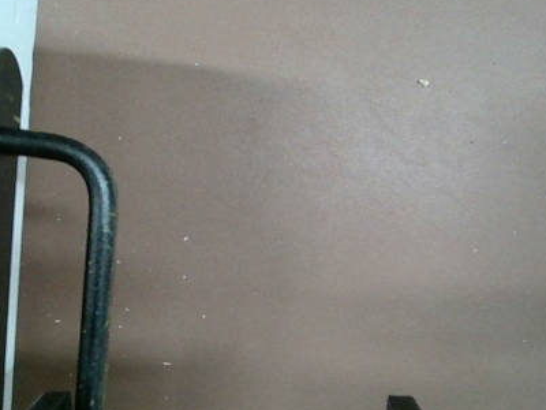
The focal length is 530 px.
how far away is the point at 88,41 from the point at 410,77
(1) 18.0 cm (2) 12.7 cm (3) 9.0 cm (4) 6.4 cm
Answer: 1
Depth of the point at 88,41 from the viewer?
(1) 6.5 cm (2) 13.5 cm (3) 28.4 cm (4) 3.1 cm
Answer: 3
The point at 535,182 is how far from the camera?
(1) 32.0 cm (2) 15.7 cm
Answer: 1
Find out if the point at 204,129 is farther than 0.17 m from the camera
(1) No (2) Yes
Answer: 2
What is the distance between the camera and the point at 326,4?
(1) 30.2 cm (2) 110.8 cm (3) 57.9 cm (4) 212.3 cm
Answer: 1
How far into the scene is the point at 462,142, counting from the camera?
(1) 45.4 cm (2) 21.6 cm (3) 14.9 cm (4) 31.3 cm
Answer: 4
